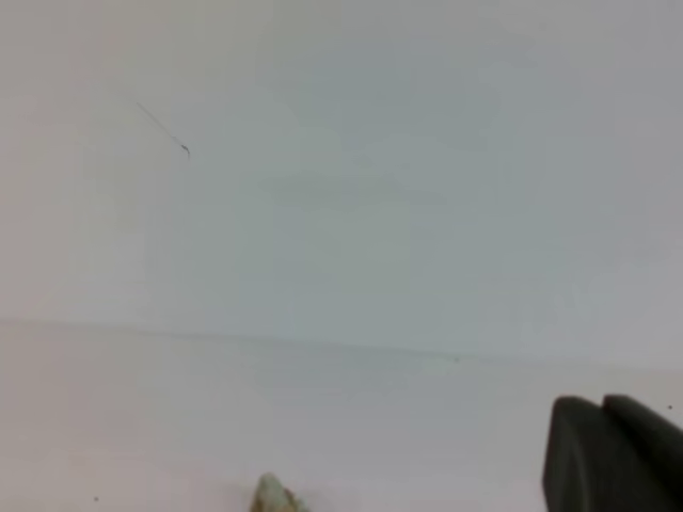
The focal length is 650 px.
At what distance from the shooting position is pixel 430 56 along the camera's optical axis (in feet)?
1.73

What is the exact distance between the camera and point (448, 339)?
64.4cm

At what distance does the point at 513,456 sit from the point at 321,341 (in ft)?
0.70

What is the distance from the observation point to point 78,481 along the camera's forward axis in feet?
1.51

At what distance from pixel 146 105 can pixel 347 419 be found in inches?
12.58

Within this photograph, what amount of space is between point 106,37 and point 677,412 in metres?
0.60

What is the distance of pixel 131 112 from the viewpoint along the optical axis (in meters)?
0.57

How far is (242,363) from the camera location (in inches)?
24.32

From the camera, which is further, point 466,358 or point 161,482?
point 466,358

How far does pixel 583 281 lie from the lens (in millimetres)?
614

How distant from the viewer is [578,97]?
53.7 centimetres

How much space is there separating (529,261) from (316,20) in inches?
11.32

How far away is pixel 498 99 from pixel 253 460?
35.1cm

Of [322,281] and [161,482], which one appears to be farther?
[322,281]

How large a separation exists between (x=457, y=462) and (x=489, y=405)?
90 millimetres

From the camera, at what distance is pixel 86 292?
24.99 inches

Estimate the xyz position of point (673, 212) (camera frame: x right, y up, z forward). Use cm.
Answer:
(30.5, 5.5, 58.0)

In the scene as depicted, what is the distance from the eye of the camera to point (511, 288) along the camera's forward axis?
0.62 meters

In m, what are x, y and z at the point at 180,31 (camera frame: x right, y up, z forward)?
(-0.122, 0.199, 0.533)

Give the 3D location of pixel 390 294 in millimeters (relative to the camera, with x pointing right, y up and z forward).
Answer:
(58, -19, 626)
